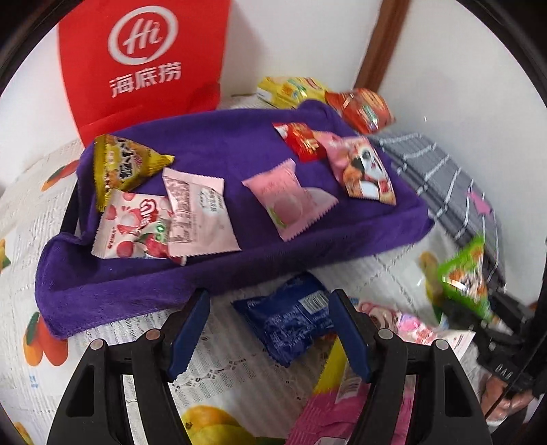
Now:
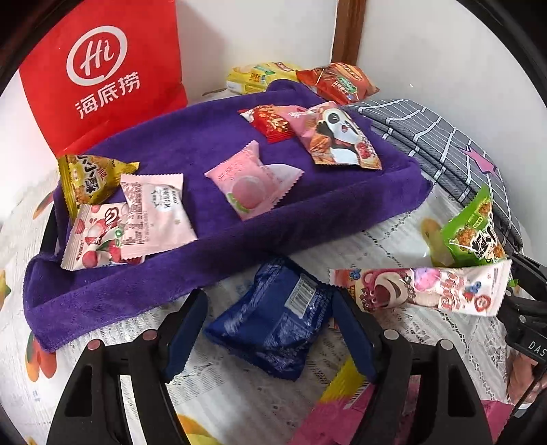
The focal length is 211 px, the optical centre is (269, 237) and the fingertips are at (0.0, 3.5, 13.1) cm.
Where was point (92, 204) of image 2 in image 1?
[124, 190]
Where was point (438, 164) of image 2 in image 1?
[441, 203]
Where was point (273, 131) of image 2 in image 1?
[305, 151]
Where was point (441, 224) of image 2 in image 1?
[437, 258]
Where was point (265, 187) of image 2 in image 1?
[302, 207]
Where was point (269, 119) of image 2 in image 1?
[302, 139]
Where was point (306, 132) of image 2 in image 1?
[338, 161]
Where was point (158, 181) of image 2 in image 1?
[200, 182]
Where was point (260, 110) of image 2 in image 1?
[295, 128]
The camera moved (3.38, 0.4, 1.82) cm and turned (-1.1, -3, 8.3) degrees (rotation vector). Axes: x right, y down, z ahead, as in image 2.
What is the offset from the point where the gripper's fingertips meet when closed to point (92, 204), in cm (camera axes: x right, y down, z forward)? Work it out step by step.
Match in image 1: (124, 190)
Lens distortion: too large to triangulate
Depth by eye: about 14.0 cm
Right of the camera: about -16.2 cm
Down from the camera: about -3.0 cm
Offset = (right, down, depth) - fingertips = (-16.2, -3.0, 14.0) - (0.0, 3.5, 13.1) = (-16.2, -6.5, 0.9) cm
Is that point where the fingertips would close? no
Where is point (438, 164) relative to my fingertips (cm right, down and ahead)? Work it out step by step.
Match in image 1: (441, 203)
Lens distortion: too large to triangulate
Depth by eye: about 18.4 cm
Right of the camera: about 20.7 cm
Down from the camera: about -9.0 cm
Offset = (right, down, depth) - fingertips = (20.7, -9.0, 18.4) - (0.0, 3.5, 13.1) = (20.7, -12.5, 5.3) cm
Is that point where the fingertips would close? no
